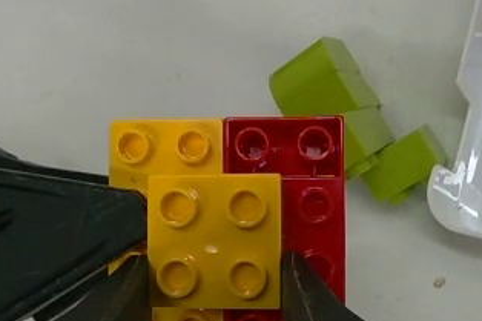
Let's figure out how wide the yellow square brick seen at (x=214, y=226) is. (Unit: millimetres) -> 31 mm.
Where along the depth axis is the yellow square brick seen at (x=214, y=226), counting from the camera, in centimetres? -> 14.1 cm.
